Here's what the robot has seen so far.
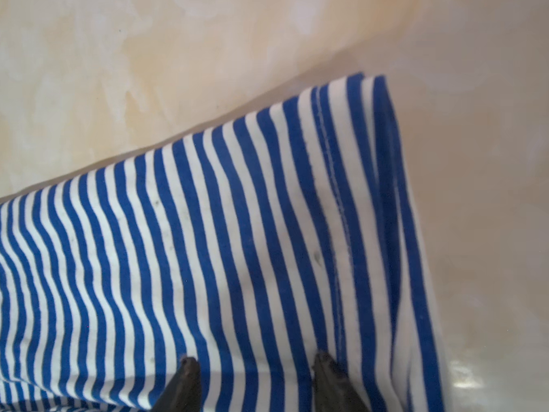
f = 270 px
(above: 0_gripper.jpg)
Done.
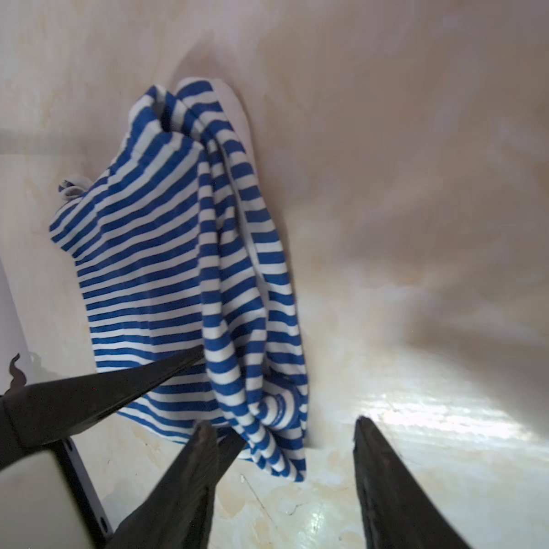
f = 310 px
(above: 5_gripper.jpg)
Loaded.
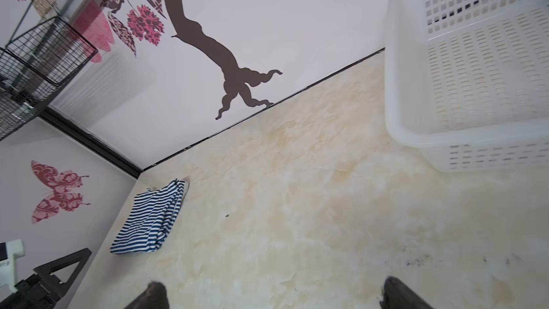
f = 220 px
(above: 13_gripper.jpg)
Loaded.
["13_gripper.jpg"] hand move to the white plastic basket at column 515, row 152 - right 22 cm, up 1 cm, forward 12 cm
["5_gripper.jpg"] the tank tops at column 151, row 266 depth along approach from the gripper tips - 11 cm
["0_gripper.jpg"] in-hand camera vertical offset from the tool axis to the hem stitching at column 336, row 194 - up 5 cm
